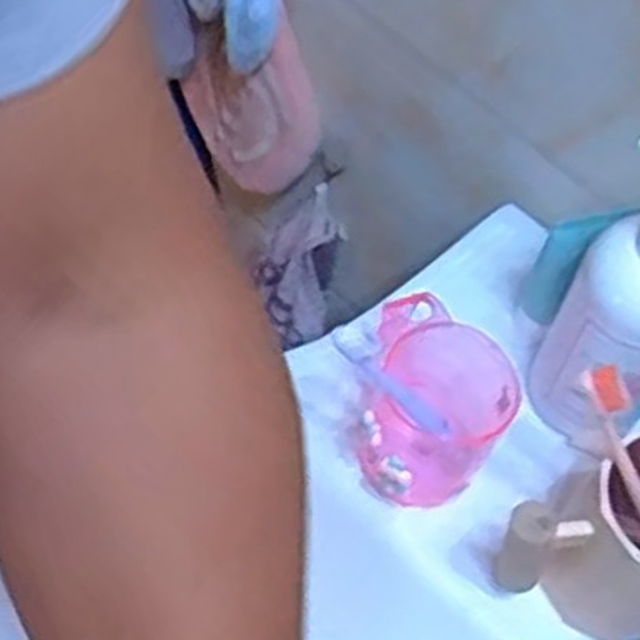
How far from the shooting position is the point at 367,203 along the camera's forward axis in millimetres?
842

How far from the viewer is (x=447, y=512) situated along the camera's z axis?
595 millimetres

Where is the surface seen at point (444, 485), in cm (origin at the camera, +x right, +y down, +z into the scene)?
(7.0, 9.4, 59.3)

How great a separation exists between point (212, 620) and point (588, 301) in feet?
1.07

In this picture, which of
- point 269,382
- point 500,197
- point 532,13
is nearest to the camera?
point 269,382

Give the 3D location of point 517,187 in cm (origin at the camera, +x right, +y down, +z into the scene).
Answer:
(12.9, -8.6, 70.7)

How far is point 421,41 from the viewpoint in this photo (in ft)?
2.34

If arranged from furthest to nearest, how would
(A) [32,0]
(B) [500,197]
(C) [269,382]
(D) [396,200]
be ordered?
1. (D) [396,200]
2. (B) [500,197]
3. (C) [269,382]
4. (A) [32,0]

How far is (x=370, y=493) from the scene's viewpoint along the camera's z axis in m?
0.60

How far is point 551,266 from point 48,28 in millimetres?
456

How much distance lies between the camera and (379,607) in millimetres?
593

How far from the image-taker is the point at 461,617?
0.57 metres

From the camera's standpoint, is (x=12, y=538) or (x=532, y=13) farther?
(x=532, y=13)

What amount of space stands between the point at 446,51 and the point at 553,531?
34.6 centimetres

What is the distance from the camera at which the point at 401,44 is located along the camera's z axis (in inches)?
28.69

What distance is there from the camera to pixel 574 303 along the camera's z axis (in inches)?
22.67

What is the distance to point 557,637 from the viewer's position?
0.57 m

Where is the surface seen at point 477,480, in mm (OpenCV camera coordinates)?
(90, 92, 605)

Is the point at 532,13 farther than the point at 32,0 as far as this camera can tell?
Yes

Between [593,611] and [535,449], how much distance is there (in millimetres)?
103

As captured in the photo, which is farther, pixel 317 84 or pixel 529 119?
pixel 317 84

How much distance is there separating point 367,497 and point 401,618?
2.80 inches

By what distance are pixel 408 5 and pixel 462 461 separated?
0.31 meters
